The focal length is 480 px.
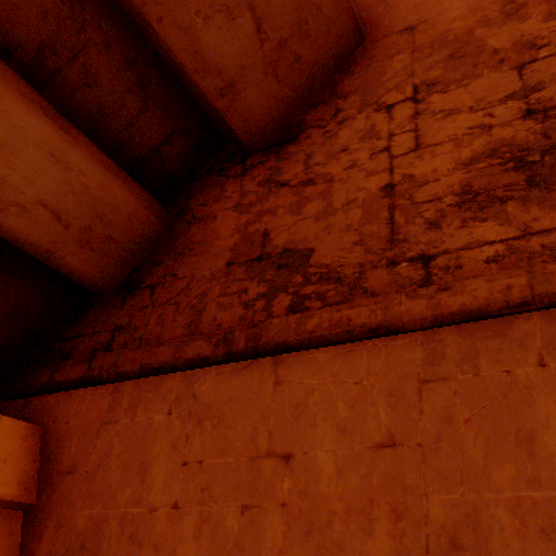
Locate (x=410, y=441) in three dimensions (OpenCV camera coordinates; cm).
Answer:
(85, 105, 292)

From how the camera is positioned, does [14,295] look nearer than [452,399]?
No

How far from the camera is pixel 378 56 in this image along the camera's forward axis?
17.1 ft

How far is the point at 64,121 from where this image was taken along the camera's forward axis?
4564mm

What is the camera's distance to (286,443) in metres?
3.38

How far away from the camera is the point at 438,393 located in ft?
9.80

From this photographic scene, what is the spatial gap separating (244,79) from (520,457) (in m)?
4.10

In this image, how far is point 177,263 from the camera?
5118 mm

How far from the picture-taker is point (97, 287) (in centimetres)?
535

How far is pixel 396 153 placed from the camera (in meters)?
4.34

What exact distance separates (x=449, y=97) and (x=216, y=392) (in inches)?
130

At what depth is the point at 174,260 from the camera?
517cm

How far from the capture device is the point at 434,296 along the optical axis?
3335 millimetres

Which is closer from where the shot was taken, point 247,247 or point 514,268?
point 514,268

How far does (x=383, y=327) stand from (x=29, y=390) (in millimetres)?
3795

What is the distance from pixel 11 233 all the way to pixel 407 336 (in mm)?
3589

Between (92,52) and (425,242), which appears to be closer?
(425,242)

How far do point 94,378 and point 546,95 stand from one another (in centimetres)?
469

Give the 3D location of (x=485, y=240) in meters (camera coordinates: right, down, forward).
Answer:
(1.53, -0.26, 3.40)

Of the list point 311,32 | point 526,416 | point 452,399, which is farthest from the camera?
point 311,32

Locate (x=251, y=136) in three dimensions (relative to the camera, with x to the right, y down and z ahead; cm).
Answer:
(-23, -143, 528)

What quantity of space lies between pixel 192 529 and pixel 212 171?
12.2ft

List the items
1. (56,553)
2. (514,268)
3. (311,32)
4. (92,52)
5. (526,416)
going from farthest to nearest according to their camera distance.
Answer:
1. (311,32)
2. (92,52)
3. (56,553)
4. (514,268)
5. (526,416)
